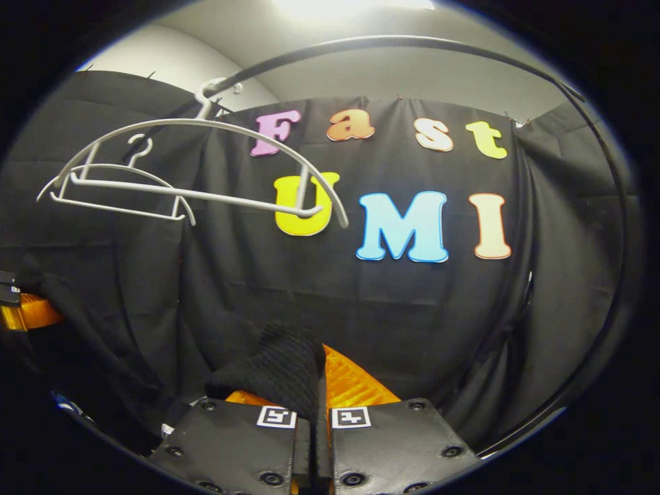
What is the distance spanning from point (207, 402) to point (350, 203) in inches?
34.39

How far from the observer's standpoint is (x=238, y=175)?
1005 mm

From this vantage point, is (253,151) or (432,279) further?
(253,151)

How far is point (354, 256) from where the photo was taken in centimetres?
84.2

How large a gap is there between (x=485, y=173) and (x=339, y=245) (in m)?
0.751

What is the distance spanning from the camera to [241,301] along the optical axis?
2.993 feet

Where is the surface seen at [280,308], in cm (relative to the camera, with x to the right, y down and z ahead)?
(-20.4, 29.0, 87.6)

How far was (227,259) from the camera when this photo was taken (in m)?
0.952

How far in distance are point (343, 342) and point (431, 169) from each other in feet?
2.870

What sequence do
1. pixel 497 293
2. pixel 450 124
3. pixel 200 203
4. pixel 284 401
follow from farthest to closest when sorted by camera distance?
pixel 200 203 > pixel 450 124 > pixel 497 293 > pixel 284 401

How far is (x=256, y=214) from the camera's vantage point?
3.174ft

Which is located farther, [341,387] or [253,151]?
[253,151]

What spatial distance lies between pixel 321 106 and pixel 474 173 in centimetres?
85.6

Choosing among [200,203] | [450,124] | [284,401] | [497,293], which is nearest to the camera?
[284,401]

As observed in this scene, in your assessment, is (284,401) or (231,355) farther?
(231,355)

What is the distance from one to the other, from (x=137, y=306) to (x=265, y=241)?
709 mm

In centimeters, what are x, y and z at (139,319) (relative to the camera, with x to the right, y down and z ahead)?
(-84.3, 36.2, 65.5)

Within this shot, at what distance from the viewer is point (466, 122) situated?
781mm

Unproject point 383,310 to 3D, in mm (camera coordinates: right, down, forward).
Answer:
(203, 266, 780)

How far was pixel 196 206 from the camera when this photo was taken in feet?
3.231

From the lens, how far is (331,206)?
892mm

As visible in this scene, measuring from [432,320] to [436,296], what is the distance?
102 millimetres

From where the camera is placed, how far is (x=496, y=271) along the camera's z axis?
2.243 feet
